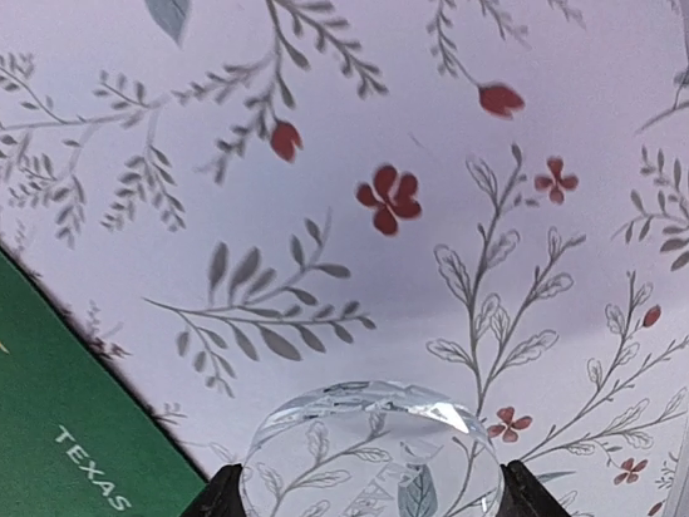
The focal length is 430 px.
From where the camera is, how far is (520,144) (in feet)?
0.336

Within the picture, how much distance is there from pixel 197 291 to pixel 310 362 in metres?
0.038

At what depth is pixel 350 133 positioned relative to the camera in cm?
10.5

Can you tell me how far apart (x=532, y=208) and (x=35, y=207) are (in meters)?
0.153

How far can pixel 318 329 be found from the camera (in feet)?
0.385

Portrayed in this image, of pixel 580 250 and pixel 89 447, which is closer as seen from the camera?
pixel 580 250

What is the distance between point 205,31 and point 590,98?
0.349 ft

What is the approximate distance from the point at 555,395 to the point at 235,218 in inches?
4.27

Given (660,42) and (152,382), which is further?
(152,382)

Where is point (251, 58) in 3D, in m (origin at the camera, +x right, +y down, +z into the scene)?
(-0.025, -0.053, 0.103)

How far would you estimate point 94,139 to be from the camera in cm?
11.0

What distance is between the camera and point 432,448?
0.386 feet

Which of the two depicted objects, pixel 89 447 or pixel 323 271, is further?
pixel 89 447

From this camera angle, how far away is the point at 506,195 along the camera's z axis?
10.6 centimetres

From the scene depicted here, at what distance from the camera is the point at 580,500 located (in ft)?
0.412

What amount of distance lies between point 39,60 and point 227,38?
2.72 inches

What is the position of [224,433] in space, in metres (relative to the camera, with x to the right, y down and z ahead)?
(-0.040, 0.056, 0.128)

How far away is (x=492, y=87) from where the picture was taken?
3.94 inches

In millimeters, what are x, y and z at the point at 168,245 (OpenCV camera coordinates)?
(-50, -4, 115)

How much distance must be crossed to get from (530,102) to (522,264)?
0.044 meters

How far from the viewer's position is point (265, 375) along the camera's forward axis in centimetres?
12.2
